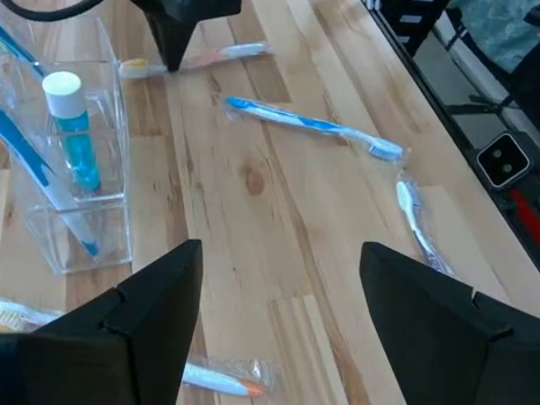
Question: Of the small blue bottle located at <59, 84> and the toothbrush located at <385, 150>, which is nearer to your fingertips?
Answer: the small blue bottle

